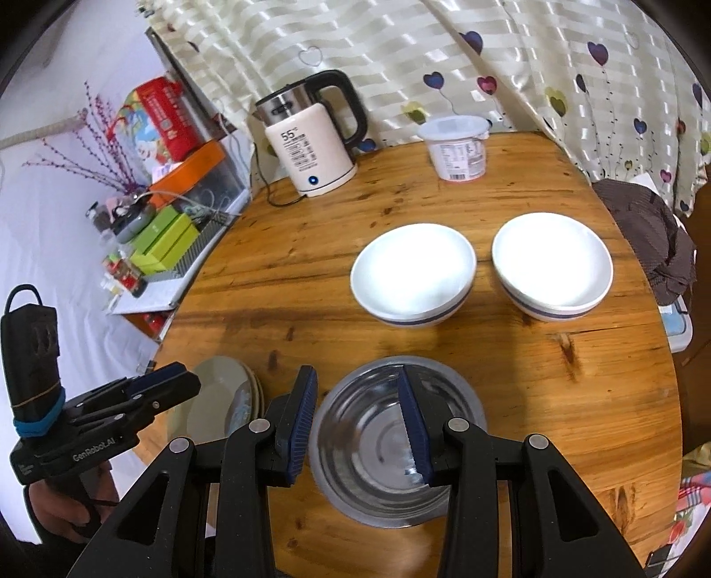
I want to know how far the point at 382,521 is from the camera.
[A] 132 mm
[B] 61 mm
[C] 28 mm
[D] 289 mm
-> A
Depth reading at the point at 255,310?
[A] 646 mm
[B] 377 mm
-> B
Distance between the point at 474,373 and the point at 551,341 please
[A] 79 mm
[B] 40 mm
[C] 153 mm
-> A
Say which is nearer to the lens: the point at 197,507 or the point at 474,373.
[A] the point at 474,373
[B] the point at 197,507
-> B
